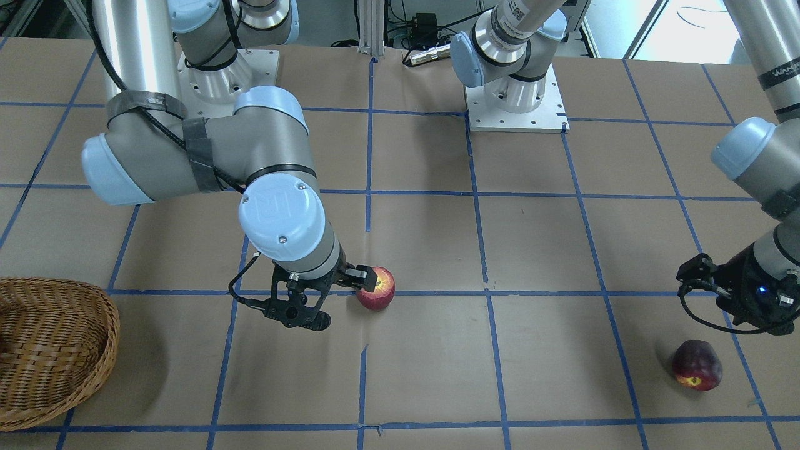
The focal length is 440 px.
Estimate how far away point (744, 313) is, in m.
0.570
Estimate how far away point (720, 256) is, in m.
0.934
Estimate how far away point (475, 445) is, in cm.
72.6
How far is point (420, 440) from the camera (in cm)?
72.4
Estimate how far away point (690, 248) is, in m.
0.941
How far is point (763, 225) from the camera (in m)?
0.980
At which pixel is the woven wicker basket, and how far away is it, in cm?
(59, 339), 76.6 cm
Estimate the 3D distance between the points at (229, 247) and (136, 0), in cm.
51.2
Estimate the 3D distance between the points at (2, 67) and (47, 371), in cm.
84.7
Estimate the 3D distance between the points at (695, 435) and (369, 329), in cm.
59.5
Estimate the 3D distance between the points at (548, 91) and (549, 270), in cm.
50.8
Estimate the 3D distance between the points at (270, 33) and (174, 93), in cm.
54.2
